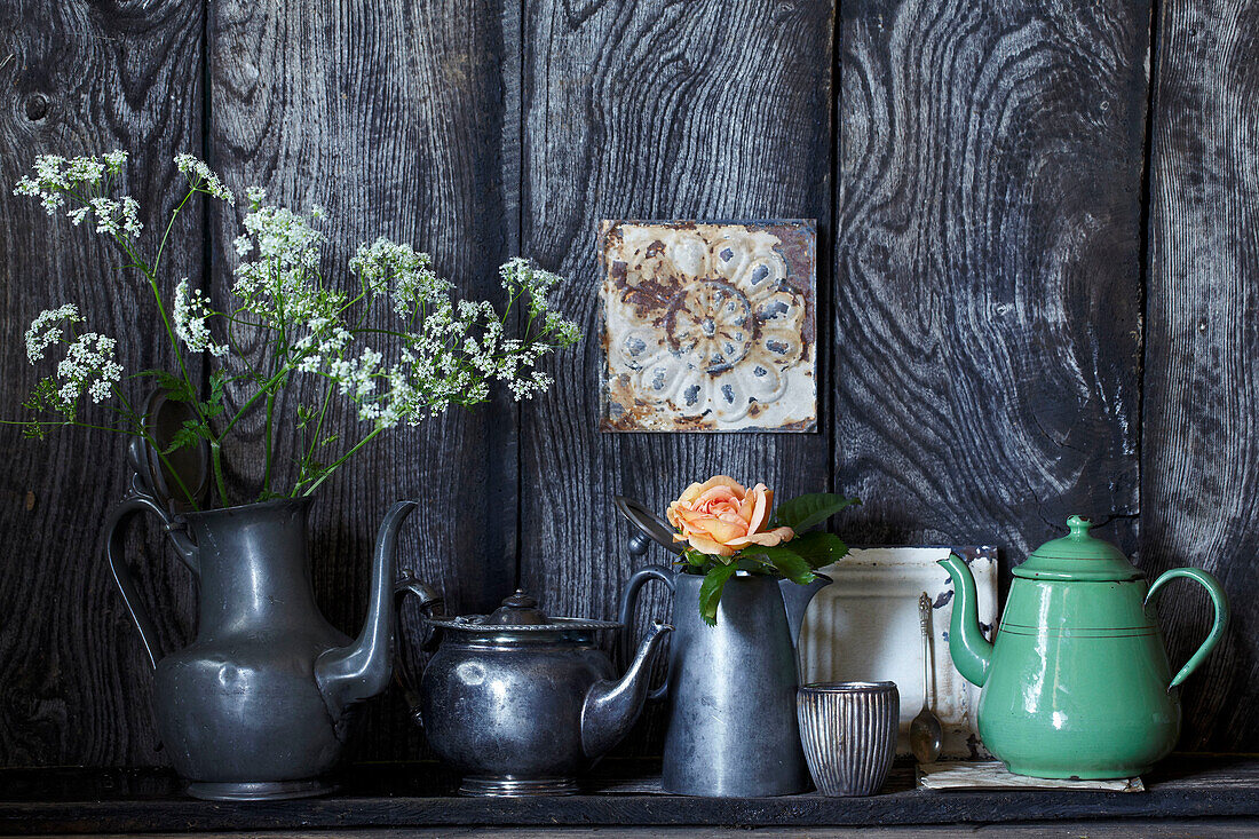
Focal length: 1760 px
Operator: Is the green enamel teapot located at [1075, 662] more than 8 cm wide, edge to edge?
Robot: yes
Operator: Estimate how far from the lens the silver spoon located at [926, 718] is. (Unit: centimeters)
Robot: 137.9 cm
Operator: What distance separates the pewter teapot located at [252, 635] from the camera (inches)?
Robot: 50.4 in
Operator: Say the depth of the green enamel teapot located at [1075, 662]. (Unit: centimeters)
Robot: 127.8 cm
